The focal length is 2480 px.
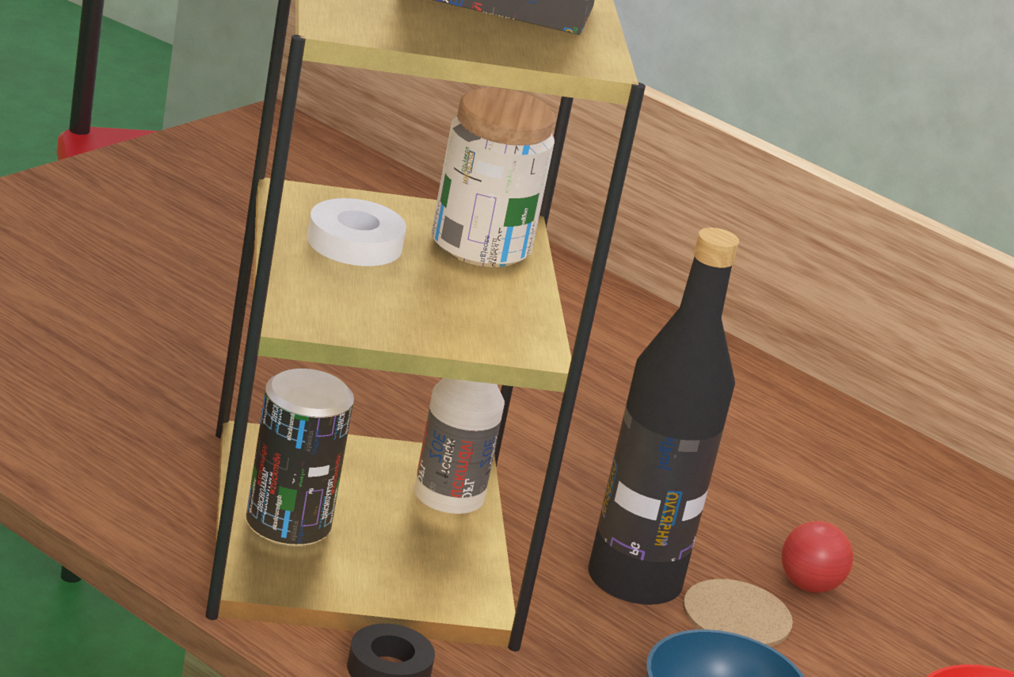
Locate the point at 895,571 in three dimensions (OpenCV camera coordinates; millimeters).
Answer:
(317, 190, 2023)

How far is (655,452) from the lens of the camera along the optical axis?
1.853 m

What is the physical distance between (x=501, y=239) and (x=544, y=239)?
8.2cm

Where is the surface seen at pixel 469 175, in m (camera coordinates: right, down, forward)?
(-0.027, -0.119, 1.809)

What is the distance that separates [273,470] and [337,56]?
376 mm

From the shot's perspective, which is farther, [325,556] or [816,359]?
[816,359]

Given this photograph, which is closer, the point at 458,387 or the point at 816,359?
the point at 458,387

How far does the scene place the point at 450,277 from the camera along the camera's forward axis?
1.819m

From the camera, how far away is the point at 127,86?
4.607m

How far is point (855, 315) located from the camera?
2.249 meters

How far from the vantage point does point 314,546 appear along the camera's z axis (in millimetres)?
1877

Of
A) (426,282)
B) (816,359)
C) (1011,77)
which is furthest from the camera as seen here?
(1011,77)

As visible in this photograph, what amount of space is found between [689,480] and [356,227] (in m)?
0.314

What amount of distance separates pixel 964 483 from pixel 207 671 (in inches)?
44.61

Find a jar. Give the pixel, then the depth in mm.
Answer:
(493,177), 1804 mm

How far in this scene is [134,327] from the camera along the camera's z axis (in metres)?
2.150

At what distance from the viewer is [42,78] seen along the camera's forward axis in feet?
14.980

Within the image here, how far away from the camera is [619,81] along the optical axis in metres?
1.621

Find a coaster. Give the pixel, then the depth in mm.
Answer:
(737, 610), 1924 mm
